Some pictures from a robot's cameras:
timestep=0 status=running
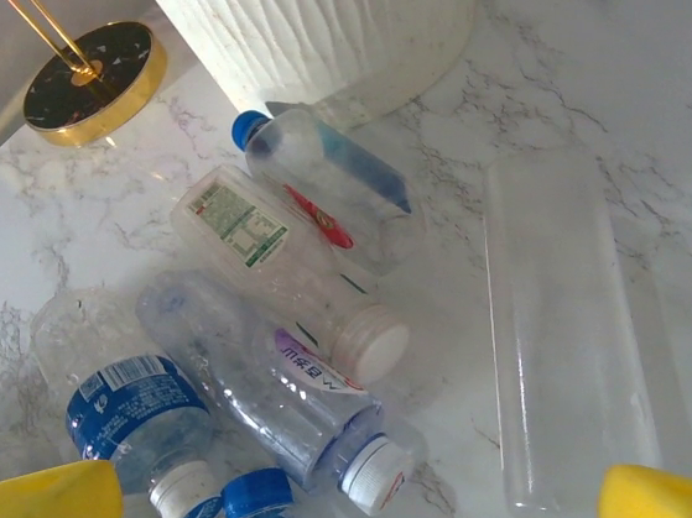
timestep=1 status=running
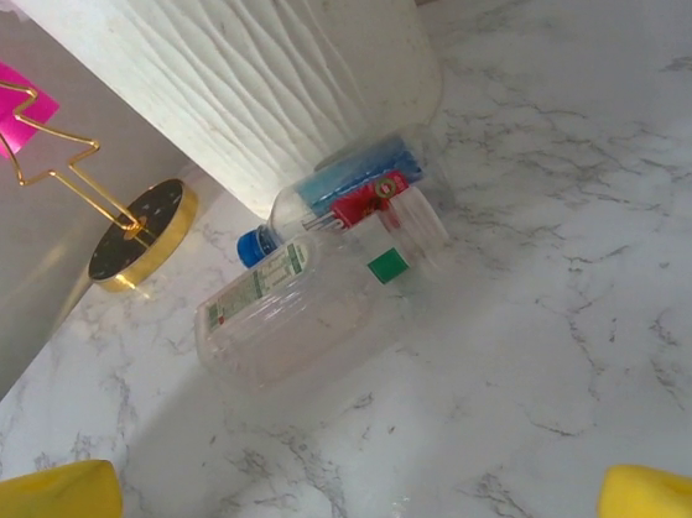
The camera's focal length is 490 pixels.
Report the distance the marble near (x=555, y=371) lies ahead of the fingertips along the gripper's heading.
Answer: That'd be 12.4cm.
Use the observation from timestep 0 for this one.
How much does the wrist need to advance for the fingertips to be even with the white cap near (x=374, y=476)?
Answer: About 8.9cm.
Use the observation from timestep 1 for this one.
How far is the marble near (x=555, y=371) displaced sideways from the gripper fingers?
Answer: 9.1cm to the right.
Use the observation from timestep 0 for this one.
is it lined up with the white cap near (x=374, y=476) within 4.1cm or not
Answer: no
